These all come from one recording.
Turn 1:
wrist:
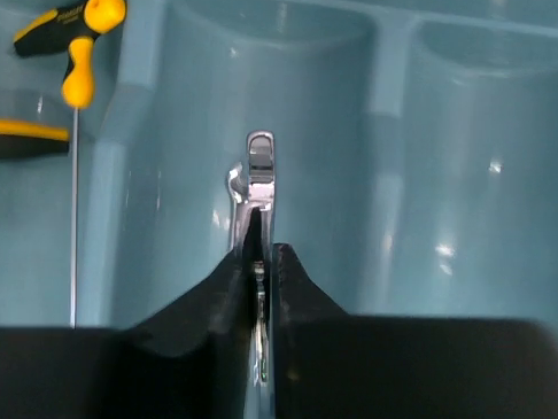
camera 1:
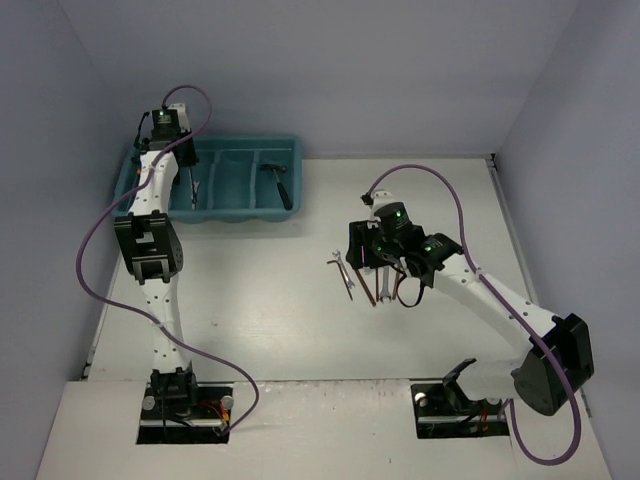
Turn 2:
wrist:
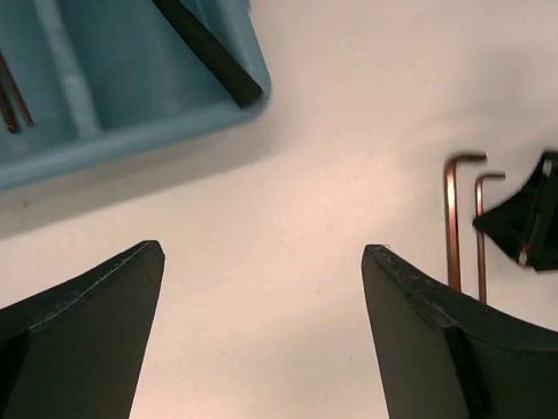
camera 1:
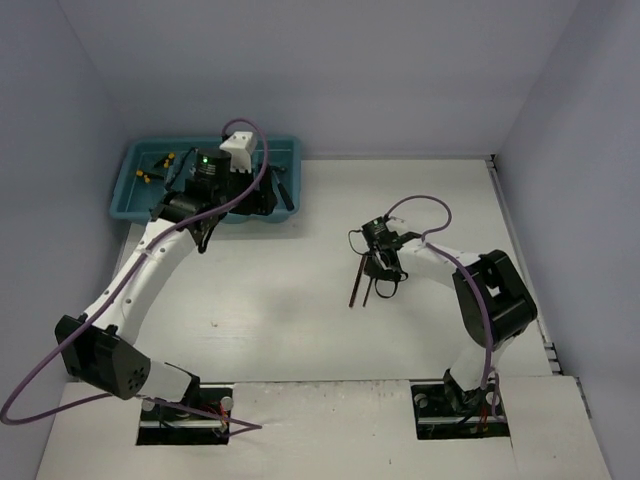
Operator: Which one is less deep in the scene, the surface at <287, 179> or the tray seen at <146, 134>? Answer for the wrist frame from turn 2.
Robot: The tray seen at <146, 134> is in front.
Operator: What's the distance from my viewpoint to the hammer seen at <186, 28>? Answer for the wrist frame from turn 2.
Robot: 0.311 m.
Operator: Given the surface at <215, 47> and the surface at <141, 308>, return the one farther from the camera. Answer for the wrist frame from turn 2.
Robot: That would be the surface at <215, 47>.
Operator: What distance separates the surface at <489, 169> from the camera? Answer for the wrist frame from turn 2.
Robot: Around 0.458 m.
